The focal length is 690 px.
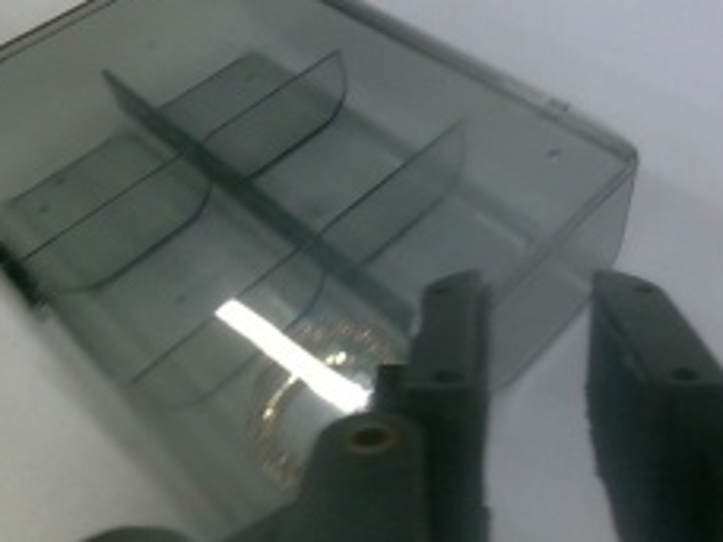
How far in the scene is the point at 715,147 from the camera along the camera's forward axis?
218mm

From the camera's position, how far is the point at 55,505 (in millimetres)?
191

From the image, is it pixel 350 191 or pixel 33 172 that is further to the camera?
pixel 33 172

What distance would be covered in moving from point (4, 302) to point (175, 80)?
102mm

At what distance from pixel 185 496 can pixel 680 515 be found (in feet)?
0.460

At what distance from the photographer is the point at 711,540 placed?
70 mm

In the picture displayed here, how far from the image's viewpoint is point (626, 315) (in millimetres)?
87

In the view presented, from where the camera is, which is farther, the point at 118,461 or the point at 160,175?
the point at 160,175

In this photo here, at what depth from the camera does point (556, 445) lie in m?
0.170

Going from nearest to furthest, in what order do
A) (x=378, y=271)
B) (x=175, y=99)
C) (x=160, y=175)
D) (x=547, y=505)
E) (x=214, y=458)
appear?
(x=547, y=505)
(x=214, y=458)
(x=378, y=271)
(x=160, y=175)
(x=175, y=99)

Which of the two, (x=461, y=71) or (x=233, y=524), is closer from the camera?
(x=233, y=524)

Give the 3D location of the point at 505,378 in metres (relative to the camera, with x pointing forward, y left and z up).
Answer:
(0.180, -0.039, -0.029)

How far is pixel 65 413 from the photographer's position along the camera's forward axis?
0.207 meters

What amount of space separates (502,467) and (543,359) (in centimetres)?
3.3

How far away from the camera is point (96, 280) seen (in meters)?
0.234

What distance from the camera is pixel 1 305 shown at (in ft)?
0.777

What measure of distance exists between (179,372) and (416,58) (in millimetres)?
117

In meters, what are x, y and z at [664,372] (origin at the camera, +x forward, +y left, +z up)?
(0.073, -0.034, -0.012)

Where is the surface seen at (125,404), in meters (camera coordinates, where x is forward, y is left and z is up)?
(0.206, 0.065, -0.038)

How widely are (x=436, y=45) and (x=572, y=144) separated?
5.6 centimetres

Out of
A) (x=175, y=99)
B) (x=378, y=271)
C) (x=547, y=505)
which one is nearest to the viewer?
(x=547, y=505)

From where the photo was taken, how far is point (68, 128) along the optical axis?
266mm

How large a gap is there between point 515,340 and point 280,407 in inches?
2.61
